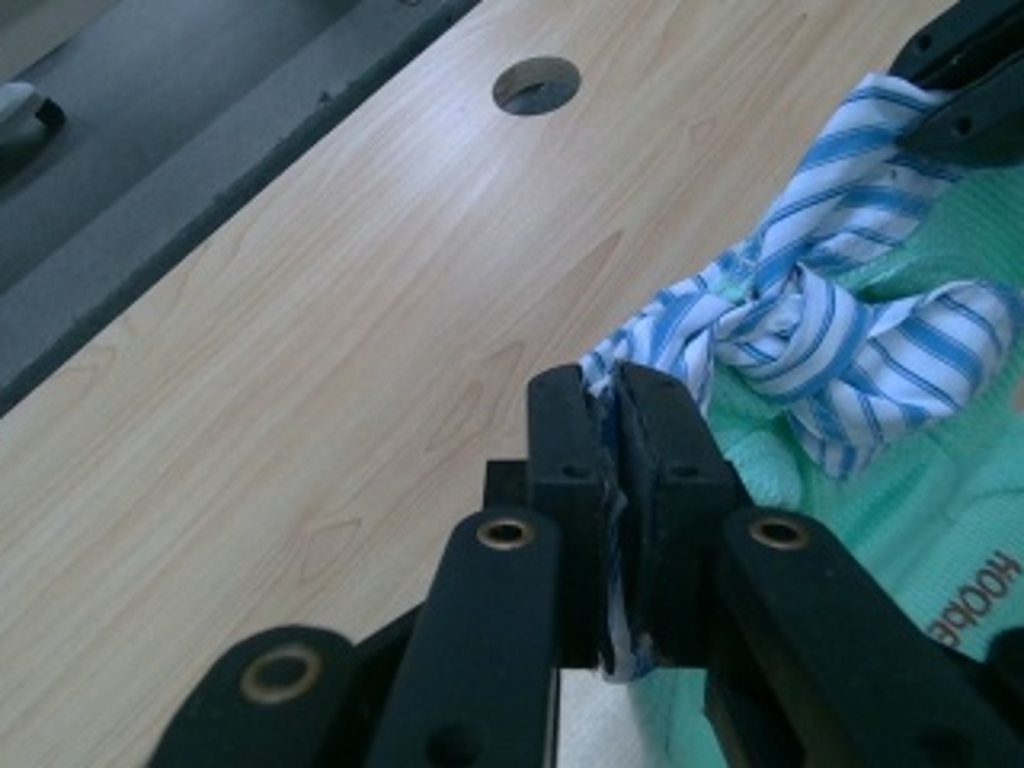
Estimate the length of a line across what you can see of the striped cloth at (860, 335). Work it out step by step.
Real span ≈ 4.7 cm
Edges: (757, 232), (942, 417)
Span in the image = √((942 - 757)² + (417 - 232)²) = 262 px
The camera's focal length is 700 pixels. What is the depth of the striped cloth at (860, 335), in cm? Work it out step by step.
Depth = focal length · real span / span in the image = 700 · 4.7 / 262 = 12.6 cm
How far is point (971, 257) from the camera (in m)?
0.14
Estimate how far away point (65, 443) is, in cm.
31.7
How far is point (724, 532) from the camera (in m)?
0.07
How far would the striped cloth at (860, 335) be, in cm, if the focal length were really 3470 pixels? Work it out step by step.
Depth = focal length · real span / span in the image = 3470 · 4.7 / 262 = 62.2 cm
